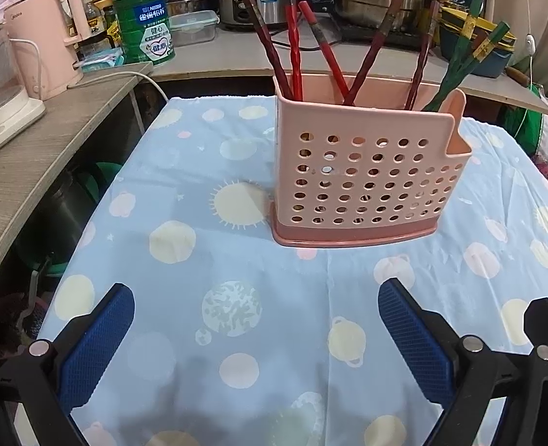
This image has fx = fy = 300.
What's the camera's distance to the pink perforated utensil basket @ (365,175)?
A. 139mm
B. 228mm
B. 228mm
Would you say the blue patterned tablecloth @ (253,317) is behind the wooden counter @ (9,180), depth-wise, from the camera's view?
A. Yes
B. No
B. No
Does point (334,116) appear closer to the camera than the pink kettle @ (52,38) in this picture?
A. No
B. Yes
B. Yes
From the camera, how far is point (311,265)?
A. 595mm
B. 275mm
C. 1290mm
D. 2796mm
B. 275mm
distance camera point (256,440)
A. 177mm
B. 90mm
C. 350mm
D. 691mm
A. 177mm
